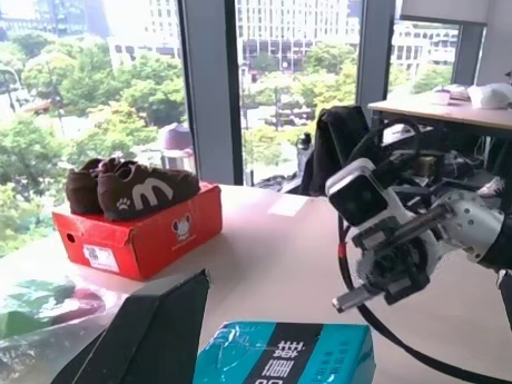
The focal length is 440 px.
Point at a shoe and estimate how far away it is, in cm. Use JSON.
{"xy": [135, 192], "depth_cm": 51.3}
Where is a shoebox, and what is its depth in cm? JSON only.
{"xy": [133, 249], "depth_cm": 51.5}
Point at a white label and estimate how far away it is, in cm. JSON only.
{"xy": [100, 256], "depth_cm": 52.6}
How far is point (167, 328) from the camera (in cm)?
7.7
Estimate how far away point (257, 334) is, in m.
0.321
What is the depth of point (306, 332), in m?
0.319
